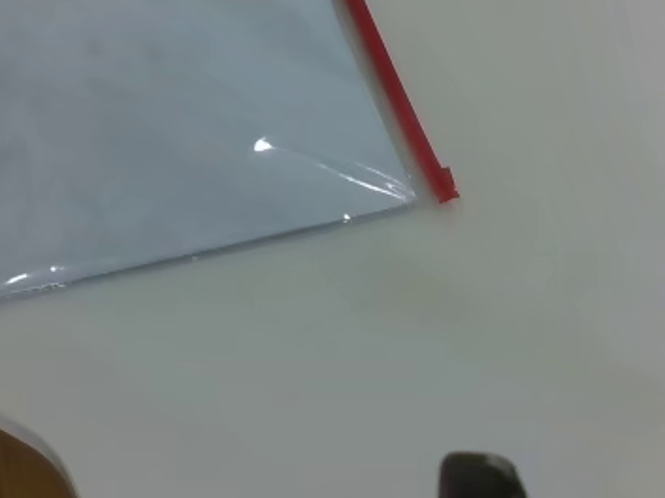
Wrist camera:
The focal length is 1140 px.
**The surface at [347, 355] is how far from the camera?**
The camera is 51.1 cm from the surface at [347, 355].

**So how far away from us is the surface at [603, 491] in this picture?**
It's about 49.7 cm away.

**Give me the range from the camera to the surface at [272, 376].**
The depth is 50.2 cm.

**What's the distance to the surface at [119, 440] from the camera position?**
It's about 47.8 cm away.

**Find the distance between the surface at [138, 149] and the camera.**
Around 54.9 cm.

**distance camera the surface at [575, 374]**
That's 52.2 cm.

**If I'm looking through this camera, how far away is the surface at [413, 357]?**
The depth is 51.6 cm.

